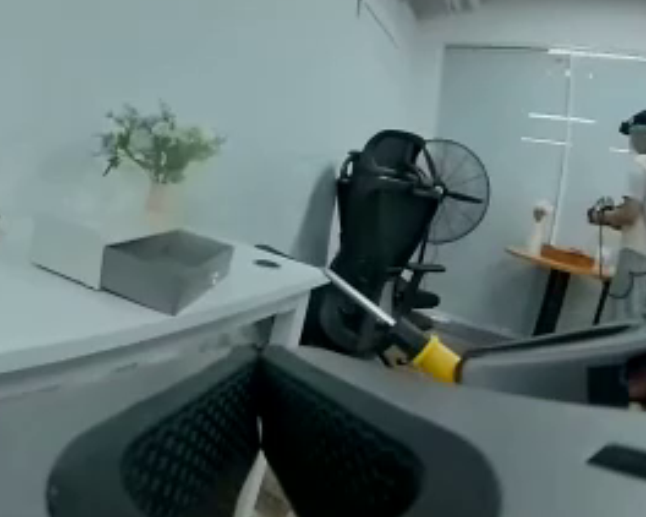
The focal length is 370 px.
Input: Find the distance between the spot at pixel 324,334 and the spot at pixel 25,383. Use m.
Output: Around 1.174 meters.
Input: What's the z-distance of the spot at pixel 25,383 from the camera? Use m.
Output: Around 0.323 meters.
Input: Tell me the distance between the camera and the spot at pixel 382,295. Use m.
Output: Around 1.459 meters.
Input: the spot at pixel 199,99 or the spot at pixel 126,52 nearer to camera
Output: The spot at pixel 126,52.
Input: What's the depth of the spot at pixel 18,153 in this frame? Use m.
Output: Around 0.662 meters.
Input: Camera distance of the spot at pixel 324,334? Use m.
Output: Around 1.448 meters.
